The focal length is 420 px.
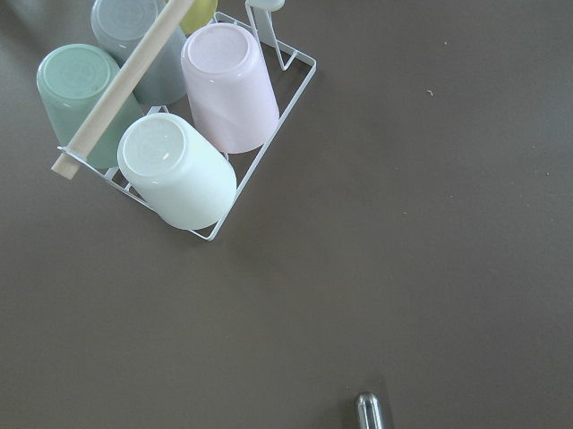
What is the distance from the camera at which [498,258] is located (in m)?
0.420

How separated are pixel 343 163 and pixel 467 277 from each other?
17.1 cm

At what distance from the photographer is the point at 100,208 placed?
44.2 centimetres

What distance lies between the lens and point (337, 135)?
0.450 meters

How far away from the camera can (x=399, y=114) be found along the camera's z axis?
45.2 centimetres

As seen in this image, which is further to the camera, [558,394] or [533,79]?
[533,79]

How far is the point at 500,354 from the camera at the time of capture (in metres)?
0.402

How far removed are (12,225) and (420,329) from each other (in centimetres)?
43.6

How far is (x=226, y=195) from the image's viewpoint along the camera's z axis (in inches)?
13.27

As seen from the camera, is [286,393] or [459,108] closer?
[286,393]

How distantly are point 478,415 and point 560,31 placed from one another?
0.423m

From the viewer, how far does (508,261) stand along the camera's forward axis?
41.9 cm

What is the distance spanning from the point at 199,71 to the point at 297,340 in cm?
26.3

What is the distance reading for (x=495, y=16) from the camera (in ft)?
1.544

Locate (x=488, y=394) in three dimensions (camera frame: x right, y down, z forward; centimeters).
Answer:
(19.2, 17.0, 39.6)

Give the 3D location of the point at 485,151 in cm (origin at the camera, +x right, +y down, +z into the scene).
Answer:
(21.1, -7.0, 44.1)

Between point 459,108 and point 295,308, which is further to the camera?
point 459,108

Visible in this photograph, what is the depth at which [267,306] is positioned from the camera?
16.45 inches

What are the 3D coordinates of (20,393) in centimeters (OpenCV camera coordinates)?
(-26.4, 17.5, 40.9)

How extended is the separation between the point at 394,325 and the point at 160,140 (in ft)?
0.918

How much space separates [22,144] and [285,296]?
0.334m
